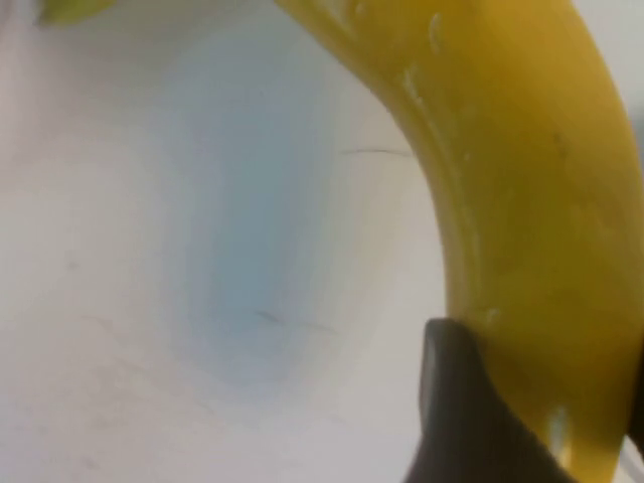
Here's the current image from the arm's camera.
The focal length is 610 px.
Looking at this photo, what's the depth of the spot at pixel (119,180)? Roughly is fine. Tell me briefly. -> Roughly 23 centimeters from the viewpoint.
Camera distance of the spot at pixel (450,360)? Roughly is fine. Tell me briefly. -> Around 10 centimeters.
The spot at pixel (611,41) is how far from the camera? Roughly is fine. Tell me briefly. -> Around 22 centimeters.
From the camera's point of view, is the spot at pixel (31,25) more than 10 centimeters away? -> yes
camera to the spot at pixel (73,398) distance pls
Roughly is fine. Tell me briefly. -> Roughly 24 centimeters.
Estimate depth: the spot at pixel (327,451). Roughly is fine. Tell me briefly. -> Depth: 24 centimeters.
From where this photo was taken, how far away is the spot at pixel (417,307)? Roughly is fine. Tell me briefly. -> Around 23 centimeters.
